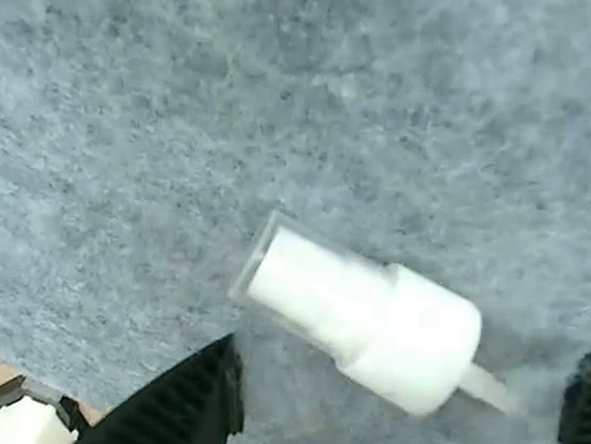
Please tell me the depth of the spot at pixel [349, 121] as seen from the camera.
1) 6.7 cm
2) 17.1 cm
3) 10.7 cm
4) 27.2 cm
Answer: 3)
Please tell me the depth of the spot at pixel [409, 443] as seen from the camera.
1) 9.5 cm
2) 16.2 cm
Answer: 2)
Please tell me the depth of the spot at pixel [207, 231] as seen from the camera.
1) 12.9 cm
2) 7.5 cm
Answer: 1)
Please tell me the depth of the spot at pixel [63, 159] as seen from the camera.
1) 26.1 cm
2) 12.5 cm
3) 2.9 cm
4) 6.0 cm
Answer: 2)
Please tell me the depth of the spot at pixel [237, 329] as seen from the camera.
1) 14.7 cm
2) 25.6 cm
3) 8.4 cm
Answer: 1)
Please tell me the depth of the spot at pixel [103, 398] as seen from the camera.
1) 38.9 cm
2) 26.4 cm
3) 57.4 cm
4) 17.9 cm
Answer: 4)
